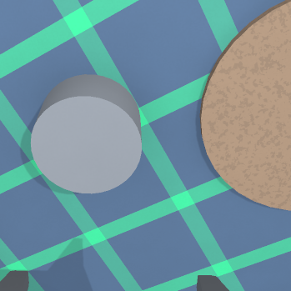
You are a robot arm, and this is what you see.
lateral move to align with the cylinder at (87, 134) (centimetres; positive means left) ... 1.1
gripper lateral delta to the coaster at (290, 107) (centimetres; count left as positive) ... -7.4
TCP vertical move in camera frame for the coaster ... up
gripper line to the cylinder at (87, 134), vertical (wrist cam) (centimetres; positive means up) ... 0.6
